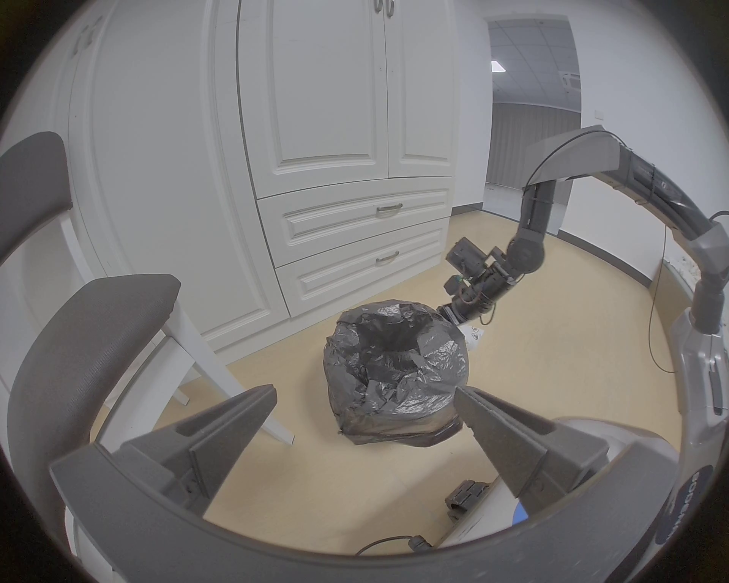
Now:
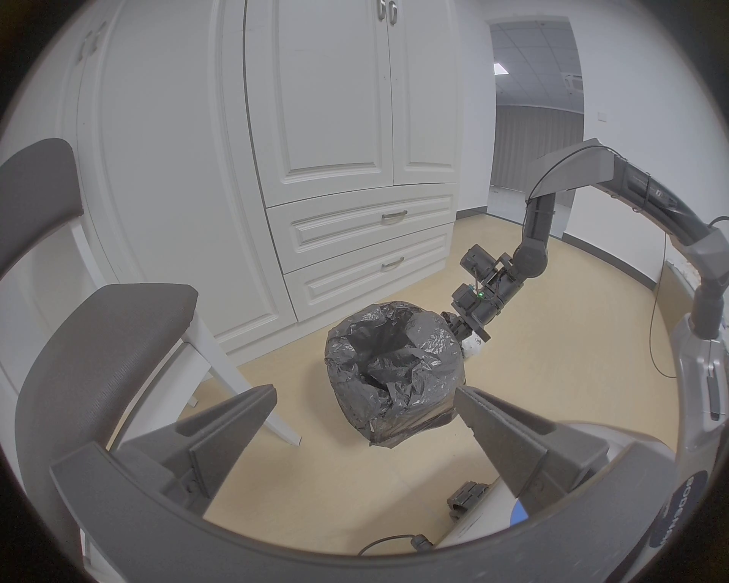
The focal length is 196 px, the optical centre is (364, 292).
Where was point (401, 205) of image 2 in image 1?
[396, 198]
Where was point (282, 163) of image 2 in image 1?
[274, 154]
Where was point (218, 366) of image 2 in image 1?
[203, 362]
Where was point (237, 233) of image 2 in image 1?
[227, 226]
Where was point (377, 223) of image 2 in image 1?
[371, 216]
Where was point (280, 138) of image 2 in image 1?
[272, 127]
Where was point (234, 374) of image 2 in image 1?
[223, 372]
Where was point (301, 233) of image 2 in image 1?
[293, 226]
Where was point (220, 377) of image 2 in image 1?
[206, 373]
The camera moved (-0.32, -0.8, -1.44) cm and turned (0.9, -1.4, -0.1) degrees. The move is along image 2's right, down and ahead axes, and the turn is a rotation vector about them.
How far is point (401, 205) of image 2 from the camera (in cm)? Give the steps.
In image 1: (396, 198)
Lens distortion: small
Without the rotation = (396, 198) rotated by (-0.9, 1.4, 0.1) degrees = (401, 201)
Parallax in y = 201 − 205 = -4 px, too small to triangulate
Depth by eye ≈ 63.8 cm
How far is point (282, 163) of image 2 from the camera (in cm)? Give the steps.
In image 1: (274, 154)
Lens distortion: too large to triangulate
Depth by eye ≈ 38.3 cm
